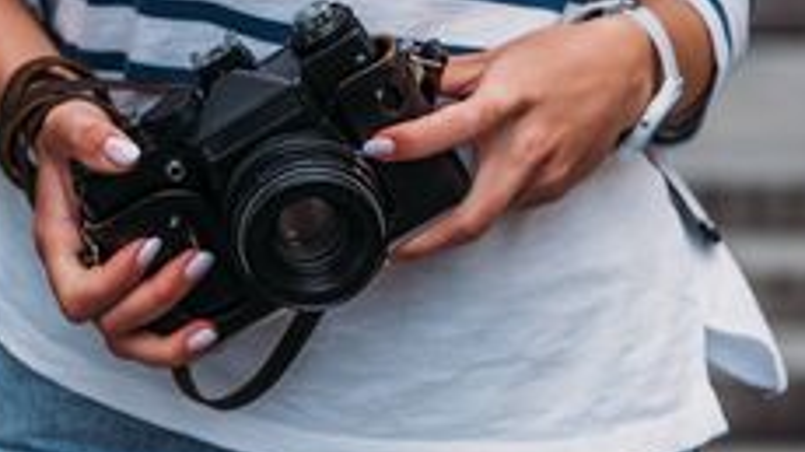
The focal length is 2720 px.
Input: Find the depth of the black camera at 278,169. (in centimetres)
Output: 93.7 cm
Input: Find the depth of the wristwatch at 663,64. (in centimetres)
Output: 100.5 cm
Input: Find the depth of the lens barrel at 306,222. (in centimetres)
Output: 94.4 cm
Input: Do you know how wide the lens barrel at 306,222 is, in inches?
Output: 2.4 in
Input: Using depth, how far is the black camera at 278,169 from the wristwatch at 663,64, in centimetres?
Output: 16.7 cm
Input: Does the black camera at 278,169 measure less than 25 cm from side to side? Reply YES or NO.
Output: YES
